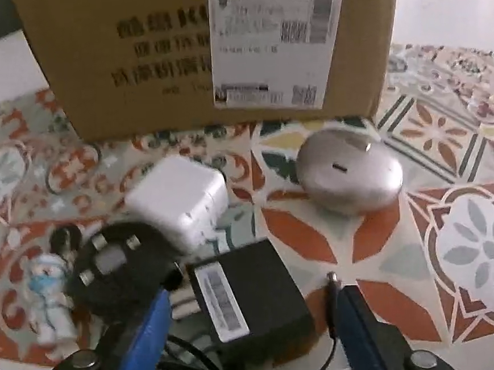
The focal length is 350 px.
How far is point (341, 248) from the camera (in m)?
0.182
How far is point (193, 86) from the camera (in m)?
0.216
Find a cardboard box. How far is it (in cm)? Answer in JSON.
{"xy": [111, 6], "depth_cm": 16.5}
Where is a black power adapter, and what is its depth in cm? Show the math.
Location: (256, 308)
Edge pixels: (210, 320), (298, 289)
Span in pixels = sqrt((298 - 210)**2 + (320 - 289)**2) = 93 px
Physical span ~ 3.7 cm
Distance = focal length * physical span / span in pixels = 350 * 3.7 / 93 = 13.9 cm
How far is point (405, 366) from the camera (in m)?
0.073
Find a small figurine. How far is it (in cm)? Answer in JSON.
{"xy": [51, 314], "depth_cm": 15.4}
